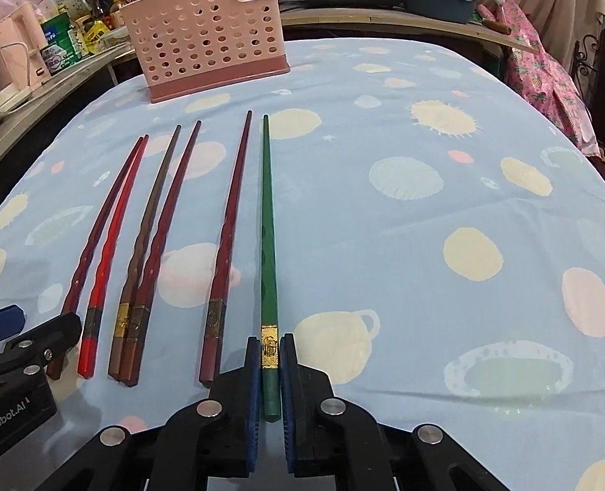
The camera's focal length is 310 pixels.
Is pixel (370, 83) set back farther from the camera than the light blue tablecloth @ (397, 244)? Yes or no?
Yes.
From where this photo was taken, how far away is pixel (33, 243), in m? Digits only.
0.188
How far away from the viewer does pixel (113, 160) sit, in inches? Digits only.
9.9
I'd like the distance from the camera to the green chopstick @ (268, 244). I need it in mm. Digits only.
159
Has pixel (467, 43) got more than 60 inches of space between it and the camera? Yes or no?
No.
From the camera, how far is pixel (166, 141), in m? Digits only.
0.256
